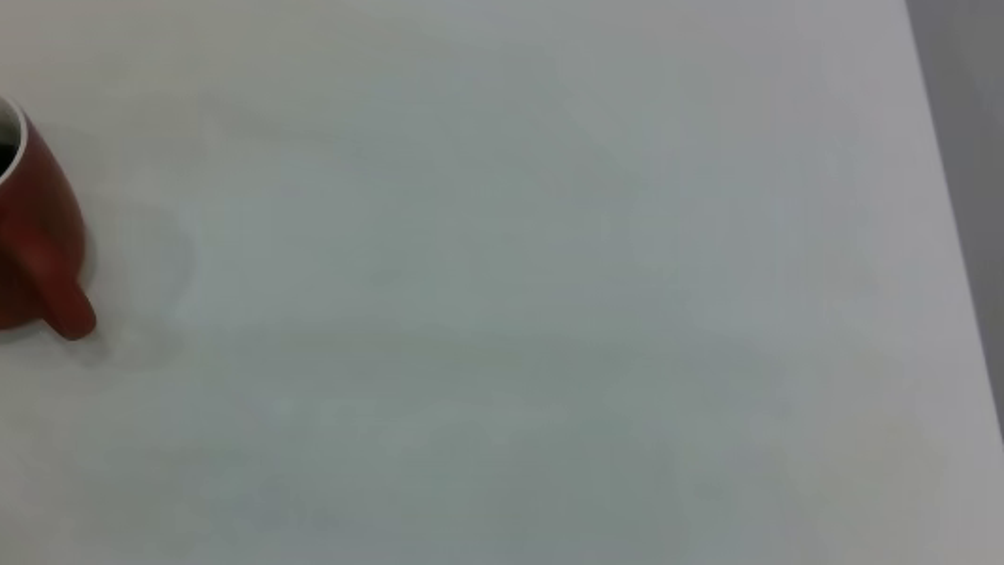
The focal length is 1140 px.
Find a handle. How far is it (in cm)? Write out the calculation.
Position in the image: (68, 309)
Opposite edges: (19, 221), (81, 336)
Size in the image = √((81 - 19)² + (336 - 221)²) = 131 px
True size ≈ 6.0 cm
Distance = focal length × true size / size in the image = 1140 × 6.0 / 131 = 52.2 cm
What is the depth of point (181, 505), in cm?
51.2
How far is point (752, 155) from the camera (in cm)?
61.0
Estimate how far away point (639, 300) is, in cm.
56.6
